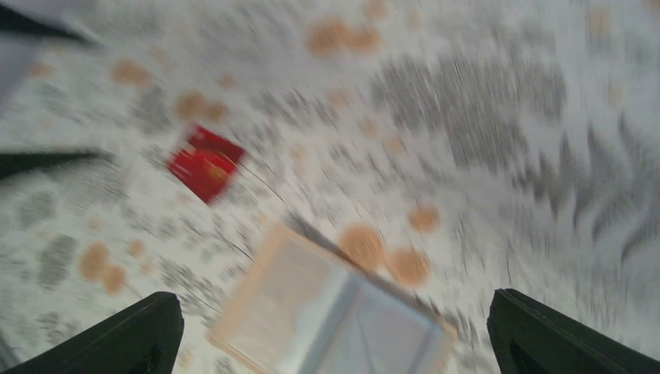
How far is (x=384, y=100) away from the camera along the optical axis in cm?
29.8

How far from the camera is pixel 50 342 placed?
338 mm

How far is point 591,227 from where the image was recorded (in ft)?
0.718

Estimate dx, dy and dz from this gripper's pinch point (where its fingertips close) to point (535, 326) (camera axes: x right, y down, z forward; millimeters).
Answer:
(43, -4, -22)

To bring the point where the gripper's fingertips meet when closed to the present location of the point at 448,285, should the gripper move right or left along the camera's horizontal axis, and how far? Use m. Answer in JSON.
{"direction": "right", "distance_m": 0.081}

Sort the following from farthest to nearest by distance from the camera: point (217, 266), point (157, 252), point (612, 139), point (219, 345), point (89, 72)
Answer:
point (89, 72) > point (157, 252) > point (217, 266) > point (219, 345) > point (612, 139)

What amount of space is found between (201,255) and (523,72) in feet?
1.044

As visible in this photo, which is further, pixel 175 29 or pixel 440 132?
pixel 175 29

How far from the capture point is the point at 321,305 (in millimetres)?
261

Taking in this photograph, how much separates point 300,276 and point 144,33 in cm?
40.6

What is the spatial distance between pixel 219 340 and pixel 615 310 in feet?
0.921

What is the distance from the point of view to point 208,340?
28.1cm

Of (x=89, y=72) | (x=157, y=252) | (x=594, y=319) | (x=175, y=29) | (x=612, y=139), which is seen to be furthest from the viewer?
(x=89, y=72)

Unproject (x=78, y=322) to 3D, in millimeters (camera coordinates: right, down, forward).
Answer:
(-255, 134, 334)

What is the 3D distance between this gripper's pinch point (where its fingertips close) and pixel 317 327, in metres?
0.177

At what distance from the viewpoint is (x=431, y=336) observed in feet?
0.754

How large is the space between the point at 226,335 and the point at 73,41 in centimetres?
23.1

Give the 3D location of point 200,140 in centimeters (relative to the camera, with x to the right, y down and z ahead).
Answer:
(-14.0, -5.3, 35.6)

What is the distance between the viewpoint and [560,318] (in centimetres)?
7.0

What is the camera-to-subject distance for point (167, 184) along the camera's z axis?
1.153ft

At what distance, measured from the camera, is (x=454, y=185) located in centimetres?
25.6

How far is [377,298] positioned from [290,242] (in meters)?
0.086

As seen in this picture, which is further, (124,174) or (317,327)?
(124,174)

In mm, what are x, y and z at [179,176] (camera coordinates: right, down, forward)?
(-160, -14, 350)

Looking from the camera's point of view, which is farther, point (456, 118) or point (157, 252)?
point (157, 252)

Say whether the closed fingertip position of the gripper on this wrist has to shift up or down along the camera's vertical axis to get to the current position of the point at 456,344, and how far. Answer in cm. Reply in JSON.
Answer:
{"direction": "down", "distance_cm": 7.0}

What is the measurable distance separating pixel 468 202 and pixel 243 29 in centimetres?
31.6
